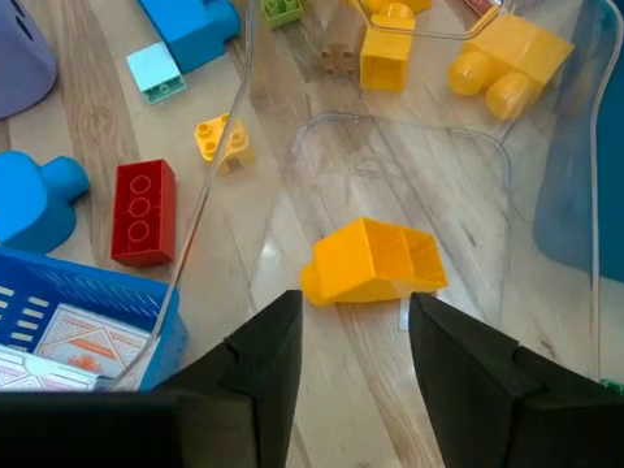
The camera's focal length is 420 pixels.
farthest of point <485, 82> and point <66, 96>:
Point <66, 96>
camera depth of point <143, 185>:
27.5 cm
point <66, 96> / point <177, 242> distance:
16.5 cm
